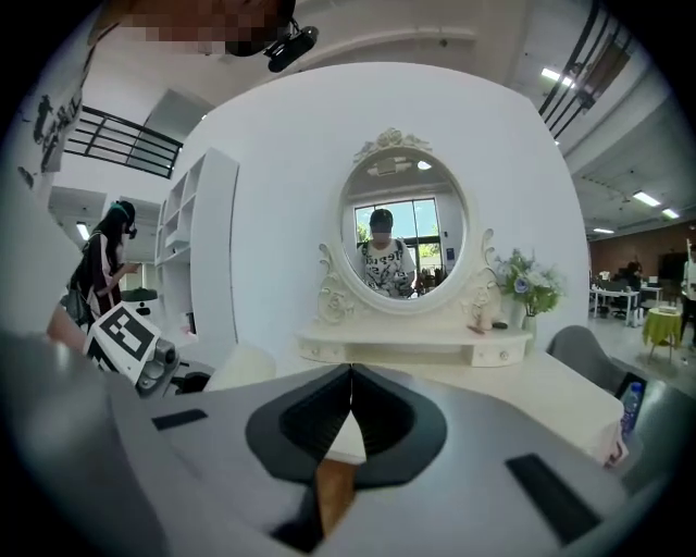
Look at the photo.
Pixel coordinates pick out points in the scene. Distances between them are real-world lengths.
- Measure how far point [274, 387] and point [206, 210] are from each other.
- Just about 43.5 inches.
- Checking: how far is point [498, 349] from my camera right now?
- 13.3 inches or so.
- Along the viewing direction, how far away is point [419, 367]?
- 17.1 inches or so.
